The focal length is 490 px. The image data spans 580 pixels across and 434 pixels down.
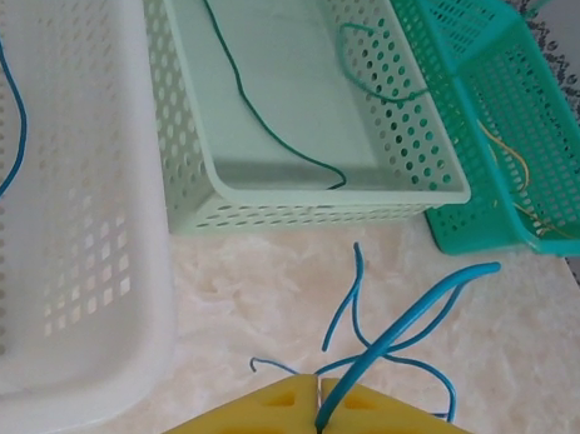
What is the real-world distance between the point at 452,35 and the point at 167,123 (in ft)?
1.574

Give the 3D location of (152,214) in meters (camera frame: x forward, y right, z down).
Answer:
(0.212, -0.058, -0.001)

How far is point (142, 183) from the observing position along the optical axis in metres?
0.217

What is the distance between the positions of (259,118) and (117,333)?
265 millimetres

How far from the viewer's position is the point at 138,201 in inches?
8.41

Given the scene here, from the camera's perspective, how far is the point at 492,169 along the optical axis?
412mm

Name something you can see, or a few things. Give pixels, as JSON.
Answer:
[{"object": "blue cable", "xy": [406, 325]}, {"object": "teal basket", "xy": [550, 232]}, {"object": "mint basket", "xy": [300, 214]}, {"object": "green cable", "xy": [241, 91]}, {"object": "thin yellow cable", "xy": [521, 160]}, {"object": "blue strand", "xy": [23, 125]}]

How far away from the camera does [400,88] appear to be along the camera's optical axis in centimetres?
47.1

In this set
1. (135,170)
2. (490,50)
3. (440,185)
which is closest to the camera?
(135,170)

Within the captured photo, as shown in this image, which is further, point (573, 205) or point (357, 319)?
point (573, 205)

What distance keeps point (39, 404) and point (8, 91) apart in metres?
0.221

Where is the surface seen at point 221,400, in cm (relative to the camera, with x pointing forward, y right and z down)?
(30.5, -4.2, 11.4)

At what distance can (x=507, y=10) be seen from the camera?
632mm

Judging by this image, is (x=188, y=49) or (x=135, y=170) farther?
(x=188, y=49)

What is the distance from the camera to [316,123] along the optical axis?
470 millimetres

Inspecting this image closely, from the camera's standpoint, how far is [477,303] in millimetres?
498

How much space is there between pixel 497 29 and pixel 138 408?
2.088 feet

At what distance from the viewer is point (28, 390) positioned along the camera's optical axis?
0.167 metres
